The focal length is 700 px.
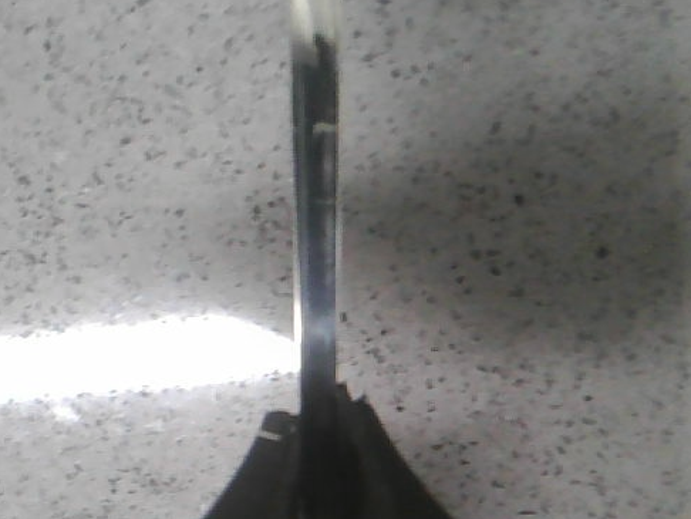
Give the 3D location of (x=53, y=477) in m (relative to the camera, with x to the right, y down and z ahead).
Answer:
(-0.088, 0.065, 0.207)

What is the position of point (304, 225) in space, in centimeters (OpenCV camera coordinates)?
(-0.6, -0.5, 10.0)

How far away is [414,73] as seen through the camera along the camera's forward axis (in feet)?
0.630

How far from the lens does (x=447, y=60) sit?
192 mm

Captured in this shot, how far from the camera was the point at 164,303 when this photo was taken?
0.200 meters

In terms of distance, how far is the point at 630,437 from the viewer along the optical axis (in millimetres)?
205

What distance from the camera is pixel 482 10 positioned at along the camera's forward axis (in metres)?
0.190

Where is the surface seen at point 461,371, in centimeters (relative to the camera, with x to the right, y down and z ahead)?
(3.3, 3.2, 20.2)

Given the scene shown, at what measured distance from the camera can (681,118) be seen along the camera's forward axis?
194 millimetres

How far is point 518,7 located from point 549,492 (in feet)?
0.446

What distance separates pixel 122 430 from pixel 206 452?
1.02 inches

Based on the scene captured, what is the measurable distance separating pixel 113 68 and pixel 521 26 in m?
0.111

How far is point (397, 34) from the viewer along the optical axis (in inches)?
7.51

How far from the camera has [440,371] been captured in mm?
202

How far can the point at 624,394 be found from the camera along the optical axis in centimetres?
20.4

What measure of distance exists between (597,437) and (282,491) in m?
0.145

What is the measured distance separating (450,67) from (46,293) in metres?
0.131

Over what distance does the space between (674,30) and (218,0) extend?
0.396ft
